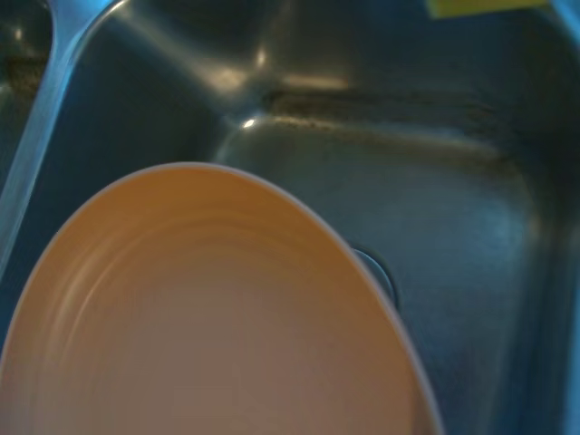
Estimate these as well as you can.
Prompt: Which is farther away in this picture, the surface at (515,239) or the surface at (324,157)?
Response: It's the surface at (324,157).

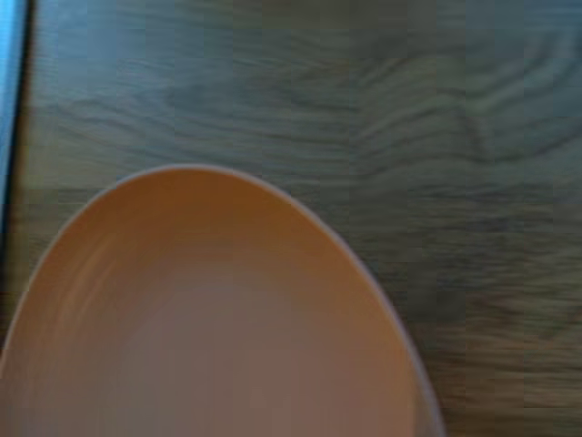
Prompt: Which is farther away in this picture, the surface at (31,170) or the surface at (490,159)?
Response: It's the surface at (31,170).

